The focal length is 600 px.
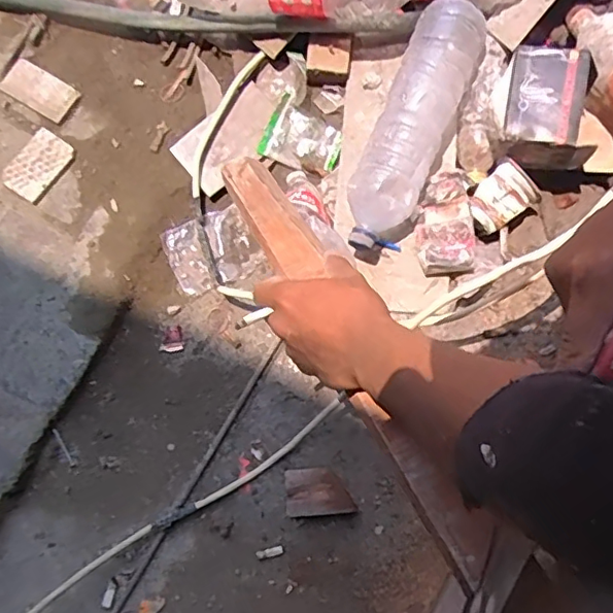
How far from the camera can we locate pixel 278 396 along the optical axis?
2.463 feet

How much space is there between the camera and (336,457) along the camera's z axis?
2.381 feet

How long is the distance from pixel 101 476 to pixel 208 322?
0.754ft

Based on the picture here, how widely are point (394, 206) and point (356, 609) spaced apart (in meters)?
0.465

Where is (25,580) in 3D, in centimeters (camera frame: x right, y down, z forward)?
(-33.4, 32.5, 70.6)

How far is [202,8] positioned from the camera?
2.674 feet

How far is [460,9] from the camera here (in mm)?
731

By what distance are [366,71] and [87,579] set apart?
72.7 centimetres

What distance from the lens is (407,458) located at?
1.528 ft

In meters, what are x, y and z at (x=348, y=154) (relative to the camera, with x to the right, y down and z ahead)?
(0.055, -0.198, 0.787)

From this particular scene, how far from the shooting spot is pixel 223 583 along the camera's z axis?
69.2 centimetres

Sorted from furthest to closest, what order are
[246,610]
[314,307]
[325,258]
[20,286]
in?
[20,286]
[246,610]
[325,258]
[314,307]

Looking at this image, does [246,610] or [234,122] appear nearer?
[246,610]

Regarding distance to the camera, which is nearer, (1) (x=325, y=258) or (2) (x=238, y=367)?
(1) (x=325, y=258)

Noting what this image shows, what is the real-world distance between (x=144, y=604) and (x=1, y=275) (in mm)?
443

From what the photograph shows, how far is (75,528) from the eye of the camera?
721 millimetres

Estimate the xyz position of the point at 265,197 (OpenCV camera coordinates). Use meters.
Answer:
(-0.039, -0.103, 0.573)

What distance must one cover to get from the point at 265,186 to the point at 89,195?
1.096ft

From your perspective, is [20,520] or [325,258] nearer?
[325,258]

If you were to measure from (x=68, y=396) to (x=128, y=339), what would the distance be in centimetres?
9.9

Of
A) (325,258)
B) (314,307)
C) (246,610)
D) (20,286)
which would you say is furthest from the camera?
(20,286)

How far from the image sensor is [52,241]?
78.8 cm

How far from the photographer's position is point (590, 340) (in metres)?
0.335
